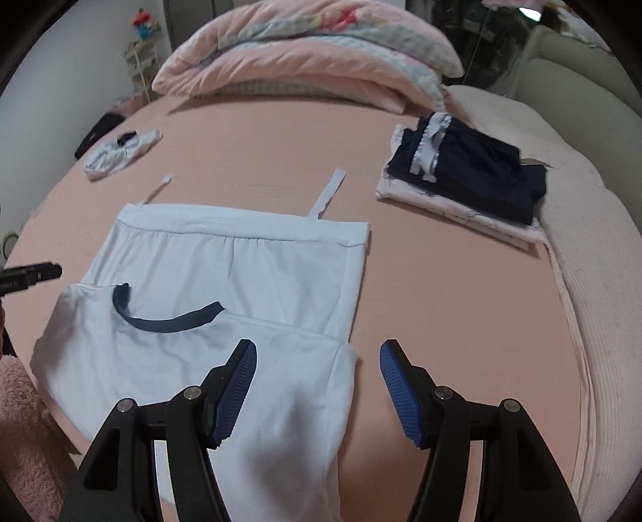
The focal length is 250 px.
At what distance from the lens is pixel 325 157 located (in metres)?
0.363

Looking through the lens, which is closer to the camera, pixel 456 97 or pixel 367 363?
pixel 367 363

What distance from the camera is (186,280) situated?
23.6 centimetres

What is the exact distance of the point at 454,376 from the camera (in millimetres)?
180

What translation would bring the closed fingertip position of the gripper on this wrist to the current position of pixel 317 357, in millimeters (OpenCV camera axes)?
(-3, 20, 40)

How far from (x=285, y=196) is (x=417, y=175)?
0.560ft

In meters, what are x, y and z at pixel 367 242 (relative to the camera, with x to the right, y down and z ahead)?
(0.051, -0.038, 0.258)

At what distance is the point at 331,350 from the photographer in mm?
171

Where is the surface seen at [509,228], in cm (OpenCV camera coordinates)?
(23.9, -6.2, 23.9)

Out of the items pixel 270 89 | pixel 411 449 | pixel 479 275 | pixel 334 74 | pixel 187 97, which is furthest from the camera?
pixel 187 97

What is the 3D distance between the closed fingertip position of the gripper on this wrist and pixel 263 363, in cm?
6.6

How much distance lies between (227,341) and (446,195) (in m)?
0.285

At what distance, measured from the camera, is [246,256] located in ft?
0.824

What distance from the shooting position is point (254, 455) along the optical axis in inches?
5.40

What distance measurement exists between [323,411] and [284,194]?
0.264m

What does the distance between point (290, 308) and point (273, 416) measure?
0.095m

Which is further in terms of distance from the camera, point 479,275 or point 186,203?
point 186,203

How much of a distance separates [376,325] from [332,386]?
0.073 metres

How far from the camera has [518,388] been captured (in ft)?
0.532

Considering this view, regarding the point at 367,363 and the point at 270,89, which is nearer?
the point at 367,363

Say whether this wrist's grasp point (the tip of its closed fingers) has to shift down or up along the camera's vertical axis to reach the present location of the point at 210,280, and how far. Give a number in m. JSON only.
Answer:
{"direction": "up", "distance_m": 0.033}

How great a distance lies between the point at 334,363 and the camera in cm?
16.8

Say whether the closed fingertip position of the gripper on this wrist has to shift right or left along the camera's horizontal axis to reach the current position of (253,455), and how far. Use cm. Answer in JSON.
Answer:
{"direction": "left", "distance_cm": 4.8}

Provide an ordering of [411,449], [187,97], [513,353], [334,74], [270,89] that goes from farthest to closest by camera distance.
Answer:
[187,97]
[270,89]
[334,74]
[513,353]
[411,449]

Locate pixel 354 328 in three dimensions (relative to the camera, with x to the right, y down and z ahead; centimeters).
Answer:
(3.1, 4.4, 21.2)

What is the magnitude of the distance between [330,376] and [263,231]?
175mm

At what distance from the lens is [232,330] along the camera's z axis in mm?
198
